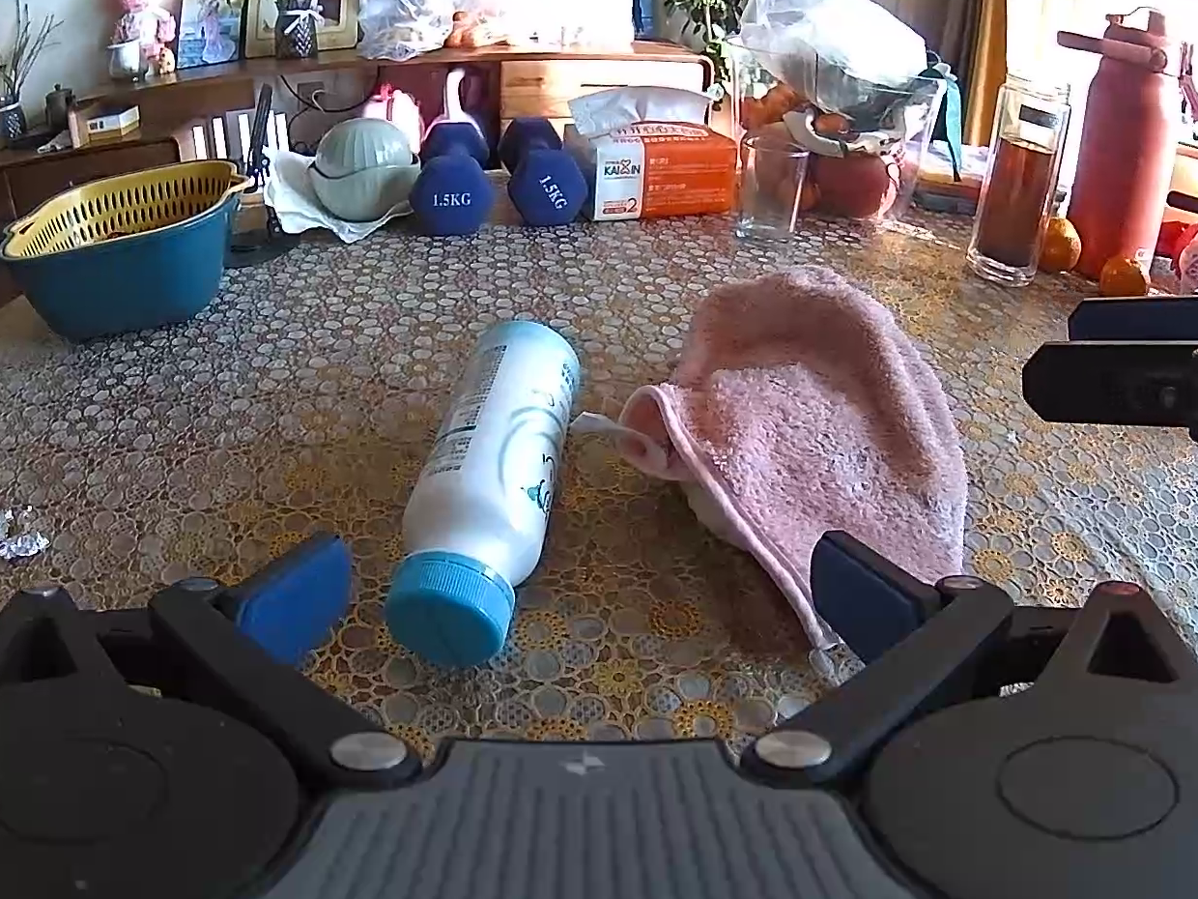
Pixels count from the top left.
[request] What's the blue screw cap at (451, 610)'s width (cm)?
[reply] 3.9 centimetres or so.
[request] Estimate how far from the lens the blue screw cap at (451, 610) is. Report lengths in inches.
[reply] Depth: 8.1 inches.
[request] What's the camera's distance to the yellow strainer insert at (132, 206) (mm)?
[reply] That's 487 millimetres.
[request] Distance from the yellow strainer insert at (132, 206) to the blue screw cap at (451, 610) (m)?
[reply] Close to 0.469 metres.
